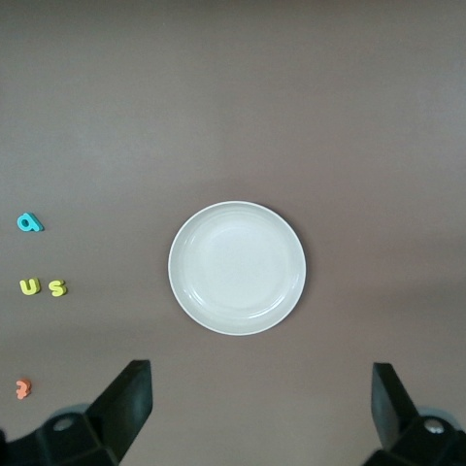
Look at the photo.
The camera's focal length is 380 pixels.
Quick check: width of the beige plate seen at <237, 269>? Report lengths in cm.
20.0 centimetres
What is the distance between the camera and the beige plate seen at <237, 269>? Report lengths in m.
0.562 metres
